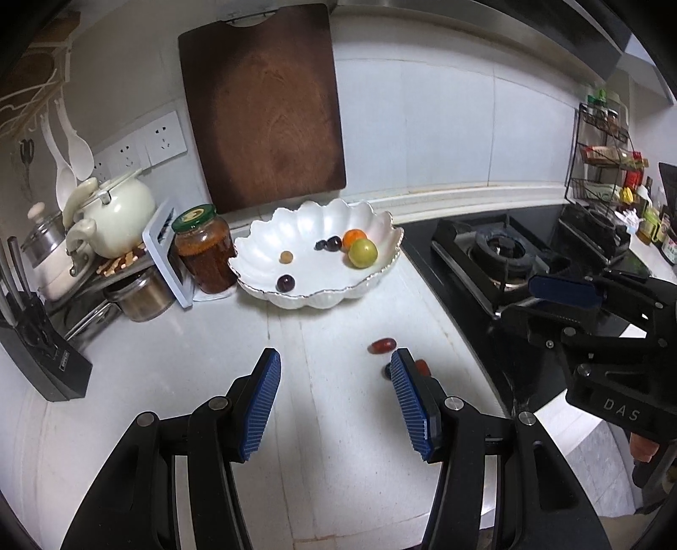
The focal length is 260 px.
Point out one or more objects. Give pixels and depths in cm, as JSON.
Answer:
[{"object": "red fruit", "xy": [383, 346], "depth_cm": 31.3}, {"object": "white scalloped bowl", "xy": [270, 249], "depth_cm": 48.0}, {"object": "brown cutting board", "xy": [266, 105], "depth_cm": 35.8}, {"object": "green fruit", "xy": [362, 252], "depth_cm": 40.8}, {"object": "cream pot", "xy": [118, 220], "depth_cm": 30.4}, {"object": "green lid", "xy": [194, 218], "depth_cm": 36.1}]

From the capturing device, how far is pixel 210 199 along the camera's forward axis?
1.551ft

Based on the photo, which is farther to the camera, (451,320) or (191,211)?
(191,211)

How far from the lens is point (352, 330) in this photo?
0.352 metres

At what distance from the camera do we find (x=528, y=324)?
11.4 centimetres

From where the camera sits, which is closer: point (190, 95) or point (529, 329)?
point (529, 329)

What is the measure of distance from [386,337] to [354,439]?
0.466ft

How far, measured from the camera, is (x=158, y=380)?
0.310m

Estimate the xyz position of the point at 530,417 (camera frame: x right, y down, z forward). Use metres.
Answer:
(0.065, 0.044, 0.061)

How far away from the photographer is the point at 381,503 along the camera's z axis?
0.606 ft

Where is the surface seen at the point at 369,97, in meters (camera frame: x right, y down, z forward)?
(0.066, -0.368, 0.403)

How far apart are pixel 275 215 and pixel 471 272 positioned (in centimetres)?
37.7

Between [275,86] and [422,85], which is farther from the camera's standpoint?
[422,85]

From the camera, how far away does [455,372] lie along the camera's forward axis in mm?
282

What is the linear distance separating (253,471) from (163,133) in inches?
22.08

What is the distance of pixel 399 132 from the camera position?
46.2 cm

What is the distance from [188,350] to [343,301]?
25.6cm

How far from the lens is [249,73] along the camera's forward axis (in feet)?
1.020
